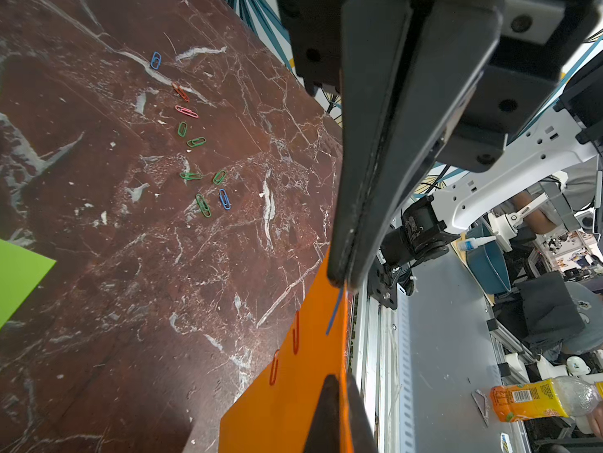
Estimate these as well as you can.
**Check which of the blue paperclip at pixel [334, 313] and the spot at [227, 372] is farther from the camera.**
The spot at [227, 372].

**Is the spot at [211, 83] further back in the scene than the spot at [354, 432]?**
Yep.

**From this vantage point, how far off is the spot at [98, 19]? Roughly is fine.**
Around 36 centimeters.

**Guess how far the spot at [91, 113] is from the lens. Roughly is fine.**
Around 30 centimeters.

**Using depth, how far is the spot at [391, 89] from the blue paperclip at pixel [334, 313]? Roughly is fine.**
Around 7 centimeters.

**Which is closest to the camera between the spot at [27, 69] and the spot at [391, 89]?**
The spot at [391, 89].

